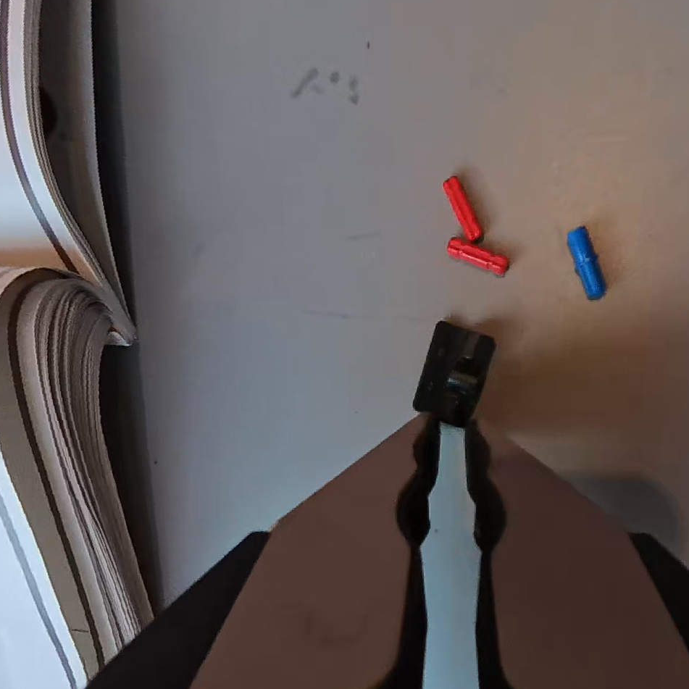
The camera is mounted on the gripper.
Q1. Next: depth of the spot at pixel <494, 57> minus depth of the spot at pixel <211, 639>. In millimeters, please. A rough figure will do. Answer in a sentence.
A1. With the spot at pixel <211, 639> set to zero depth, the spot at pixel <494, 57> sits at 78 mm.

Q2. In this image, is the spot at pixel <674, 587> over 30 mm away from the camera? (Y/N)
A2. Y

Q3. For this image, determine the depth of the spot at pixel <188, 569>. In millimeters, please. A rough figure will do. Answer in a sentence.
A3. The distance from the camera to the spot at pixel <188, 569> is 180 mm.

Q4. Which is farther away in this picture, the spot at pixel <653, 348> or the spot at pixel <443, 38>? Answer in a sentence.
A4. Between the spot at pixel <653, 348> and the spot at pixel <443, 38>, the greater distance from the camera belongs to the spot at pixel <443, 38>.

